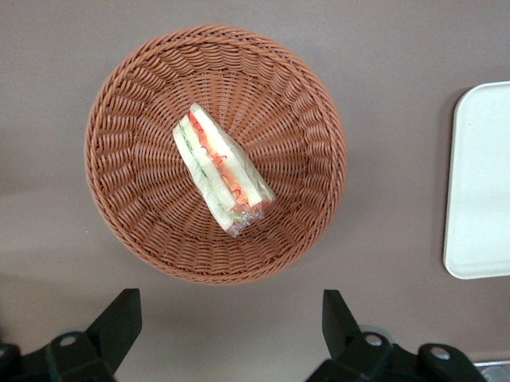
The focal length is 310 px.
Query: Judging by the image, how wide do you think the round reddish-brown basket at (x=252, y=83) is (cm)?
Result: 28.8 cm
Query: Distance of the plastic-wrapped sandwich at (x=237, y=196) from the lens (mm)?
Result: 284 mm
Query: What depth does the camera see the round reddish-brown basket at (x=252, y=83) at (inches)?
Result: 14.1 in
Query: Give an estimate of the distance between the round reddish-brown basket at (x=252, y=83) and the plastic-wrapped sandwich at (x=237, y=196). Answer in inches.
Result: 6.0 in
